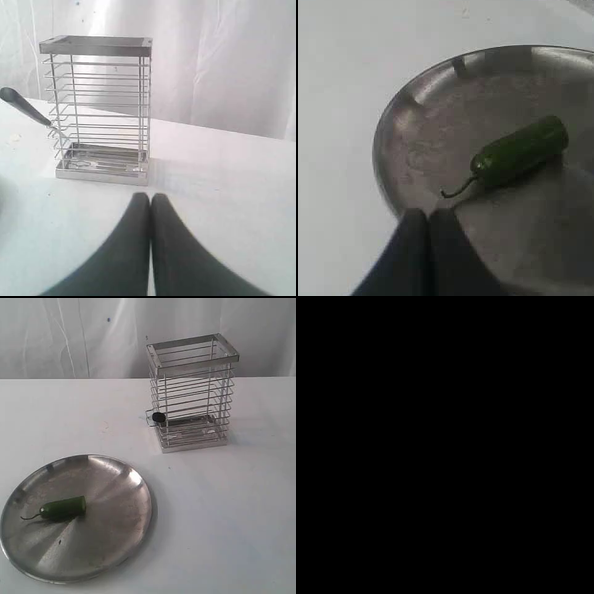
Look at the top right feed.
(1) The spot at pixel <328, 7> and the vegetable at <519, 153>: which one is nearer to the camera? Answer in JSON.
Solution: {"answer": "vegetable at <519, 153>"}
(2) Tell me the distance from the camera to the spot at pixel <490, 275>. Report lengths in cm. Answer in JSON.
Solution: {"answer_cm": 8.8}
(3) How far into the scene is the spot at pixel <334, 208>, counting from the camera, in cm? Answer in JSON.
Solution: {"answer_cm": 30.2}
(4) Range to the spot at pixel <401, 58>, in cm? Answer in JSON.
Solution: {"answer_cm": 44.7}
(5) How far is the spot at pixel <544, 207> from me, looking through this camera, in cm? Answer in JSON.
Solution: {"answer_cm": 30.4}
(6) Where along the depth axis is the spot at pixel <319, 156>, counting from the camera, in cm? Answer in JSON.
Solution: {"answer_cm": 33.9}
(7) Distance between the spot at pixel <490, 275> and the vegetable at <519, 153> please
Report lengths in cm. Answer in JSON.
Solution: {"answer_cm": 23.0}
